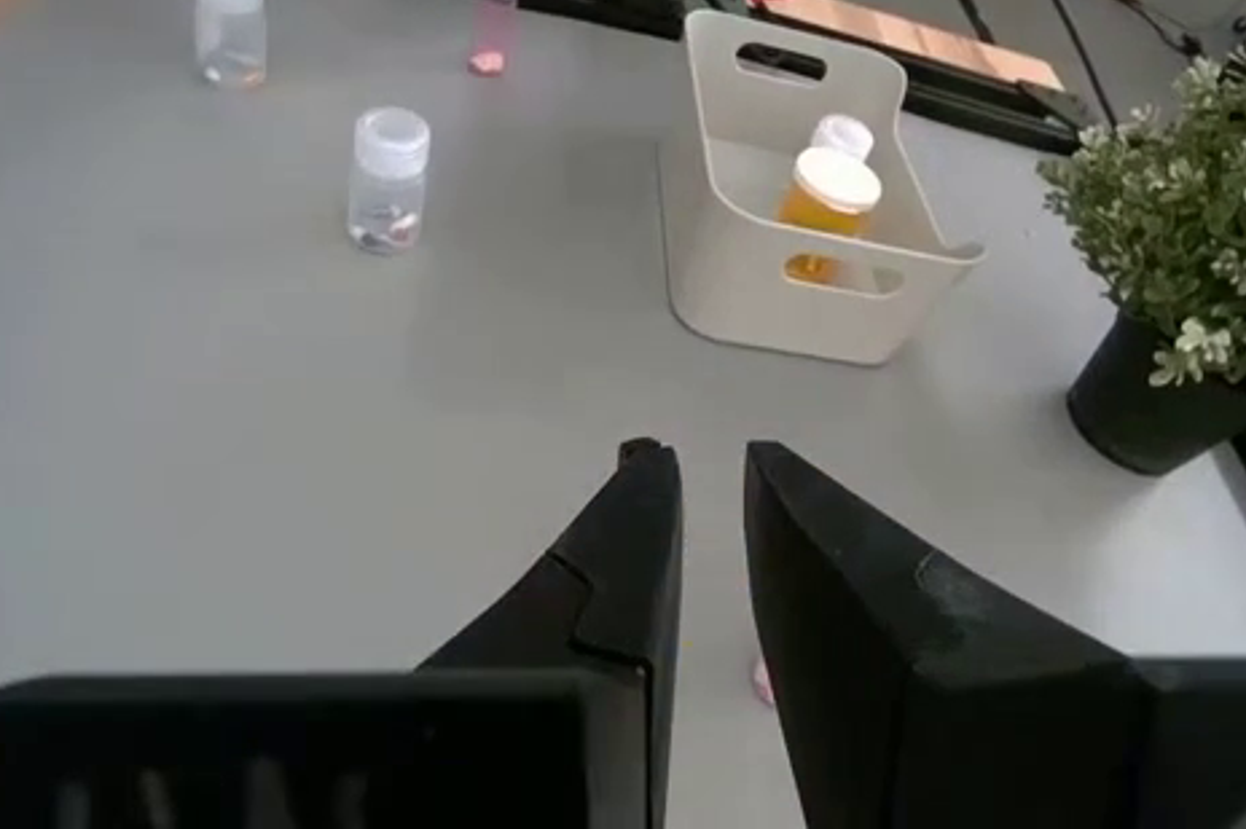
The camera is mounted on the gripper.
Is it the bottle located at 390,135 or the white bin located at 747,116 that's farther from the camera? white bin
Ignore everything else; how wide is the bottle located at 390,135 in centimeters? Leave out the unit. 3.1
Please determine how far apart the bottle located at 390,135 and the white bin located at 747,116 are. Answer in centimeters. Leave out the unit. 25.0
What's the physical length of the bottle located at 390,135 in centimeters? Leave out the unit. 6.5
